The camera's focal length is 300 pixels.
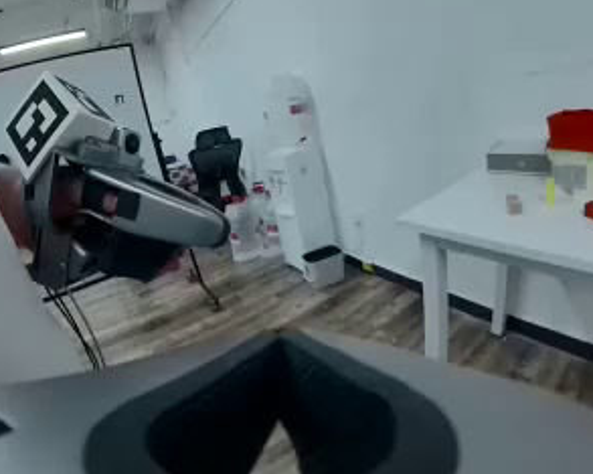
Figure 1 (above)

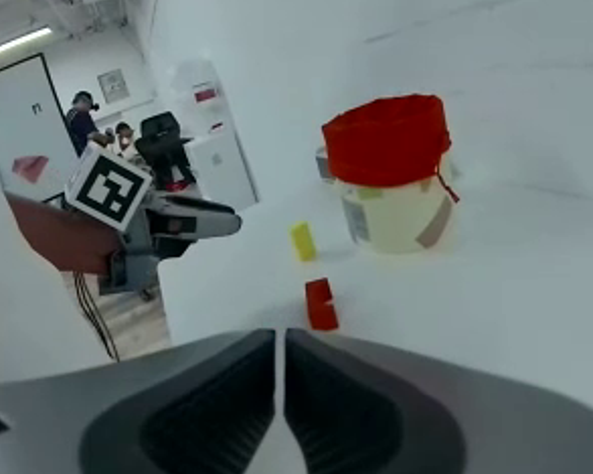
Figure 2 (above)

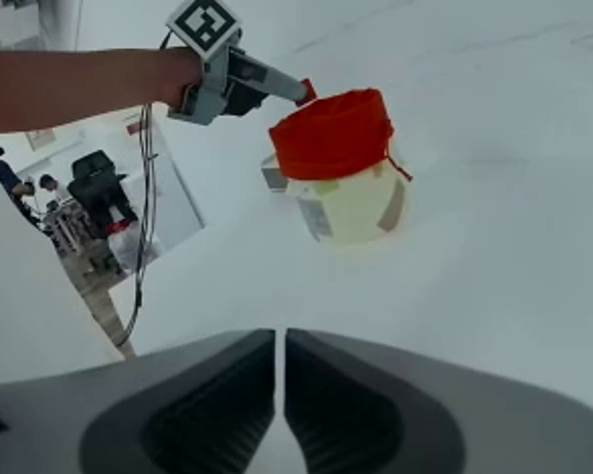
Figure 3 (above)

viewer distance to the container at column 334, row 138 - 37.4 centimeters
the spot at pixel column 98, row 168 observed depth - 218.8 centimeters
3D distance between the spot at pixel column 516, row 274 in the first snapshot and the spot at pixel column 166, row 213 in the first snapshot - 135.6 centimeters
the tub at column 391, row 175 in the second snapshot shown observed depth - 37.3 centimeters
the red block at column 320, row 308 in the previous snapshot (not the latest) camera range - 35.5 centimeters
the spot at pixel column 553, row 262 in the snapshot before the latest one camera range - 31.8 centimeters
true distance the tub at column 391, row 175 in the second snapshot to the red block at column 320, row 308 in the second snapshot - 18.5 centimeters
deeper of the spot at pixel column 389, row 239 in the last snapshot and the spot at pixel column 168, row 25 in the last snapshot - the spot at pixel column 389, row 239 in the last snapshot
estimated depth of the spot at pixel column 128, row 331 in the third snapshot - 45.8 centimeters
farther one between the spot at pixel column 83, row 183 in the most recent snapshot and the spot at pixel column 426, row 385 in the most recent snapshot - the spot at pixel column 83, row 183 in the most recent snapshot
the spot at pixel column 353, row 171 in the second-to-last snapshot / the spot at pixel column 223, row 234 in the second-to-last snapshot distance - 18.8 centimeters
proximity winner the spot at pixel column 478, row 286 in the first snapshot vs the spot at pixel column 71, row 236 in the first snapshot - the spot at pixel column 71, row 236 in the first snapshot
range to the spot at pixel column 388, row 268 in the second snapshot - 42.0 centimeters
